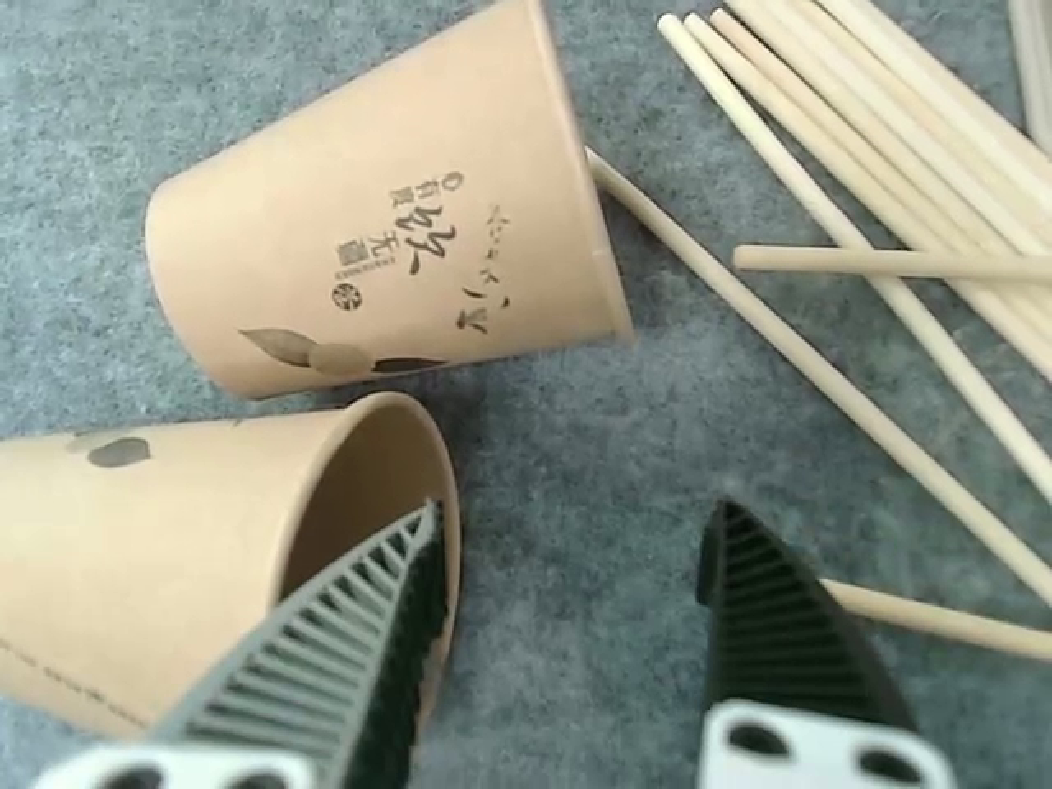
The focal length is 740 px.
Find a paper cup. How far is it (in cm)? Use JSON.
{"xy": [411, 226], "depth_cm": 12.1}
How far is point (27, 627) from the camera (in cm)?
11.3
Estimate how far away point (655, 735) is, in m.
0.152
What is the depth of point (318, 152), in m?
0.124
